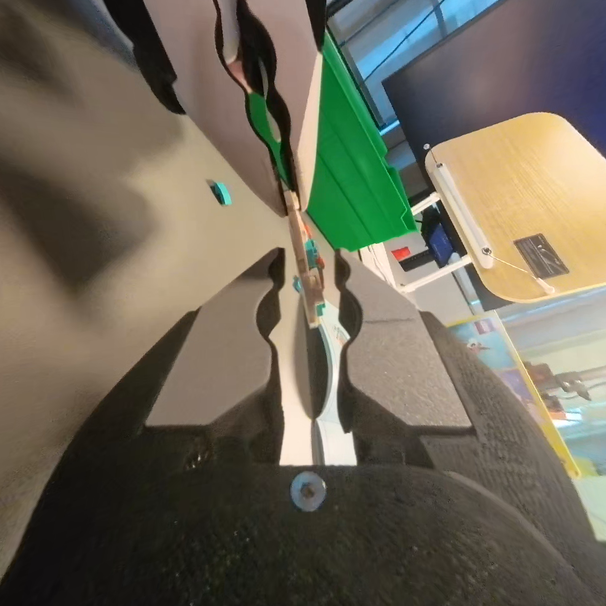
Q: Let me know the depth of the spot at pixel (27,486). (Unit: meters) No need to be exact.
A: 0.09 m
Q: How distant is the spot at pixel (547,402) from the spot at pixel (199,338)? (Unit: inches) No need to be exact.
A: 240 in
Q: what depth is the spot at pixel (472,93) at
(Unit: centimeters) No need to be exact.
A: 112 cm
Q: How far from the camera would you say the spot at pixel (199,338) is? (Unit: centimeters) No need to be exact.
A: 9 cm
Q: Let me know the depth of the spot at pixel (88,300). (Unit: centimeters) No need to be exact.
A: 12 cm
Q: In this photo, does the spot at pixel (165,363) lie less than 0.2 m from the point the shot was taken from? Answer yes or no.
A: yes
